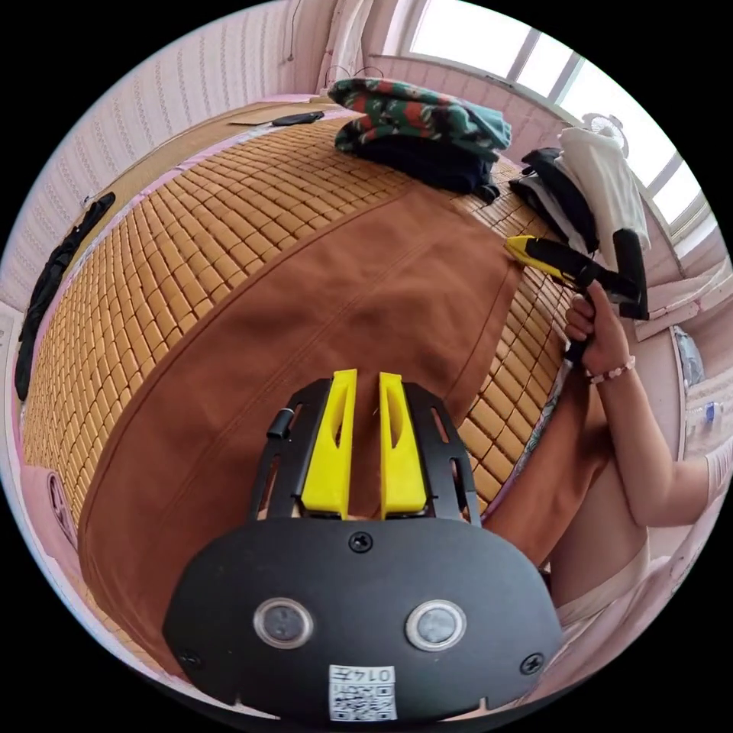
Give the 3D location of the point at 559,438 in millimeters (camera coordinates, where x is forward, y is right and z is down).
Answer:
(179, 213, 73)

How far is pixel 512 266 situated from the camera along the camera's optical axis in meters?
0.252

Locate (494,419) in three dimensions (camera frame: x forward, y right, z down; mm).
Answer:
(191, 124, 46)

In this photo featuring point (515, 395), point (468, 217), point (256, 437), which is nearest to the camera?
point (256, 437)

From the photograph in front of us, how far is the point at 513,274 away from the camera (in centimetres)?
24.8

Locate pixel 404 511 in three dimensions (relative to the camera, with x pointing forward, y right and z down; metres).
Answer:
(0.061, 0.011, 0.045)

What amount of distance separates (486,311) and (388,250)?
0.137 meters

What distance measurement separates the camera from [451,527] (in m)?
0.049

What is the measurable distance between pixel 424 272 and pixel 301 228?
6.40 inches

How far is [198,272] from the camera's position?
19.6 centimetres

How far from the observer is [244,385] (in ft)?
0.551

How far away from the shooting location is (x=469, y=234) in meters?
0.263

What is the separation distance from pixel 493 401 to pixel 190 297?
13.93 inches

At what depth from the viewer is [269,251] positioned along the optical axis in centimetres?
21.3

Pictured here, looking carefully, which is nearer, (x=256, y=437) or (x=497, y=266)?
(x=256, y=437)

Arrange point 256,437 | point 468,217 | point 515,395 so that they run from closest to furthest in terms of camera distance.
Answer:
point 256,437
point 515,395
point 468,217

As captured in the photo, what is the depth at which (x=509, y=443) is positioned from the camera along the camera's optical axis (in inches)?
7.36

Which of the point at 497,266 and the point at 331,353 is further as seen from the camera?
the point at 497,266

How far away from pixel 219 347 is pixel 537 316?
0.387 m

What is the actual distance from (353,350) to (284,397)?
0.234ft

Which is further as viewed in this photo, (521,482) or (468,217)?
(468,217)

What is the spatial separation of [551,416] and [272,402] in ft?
0.995

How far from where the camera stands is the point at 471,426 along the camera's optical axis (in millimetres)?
187
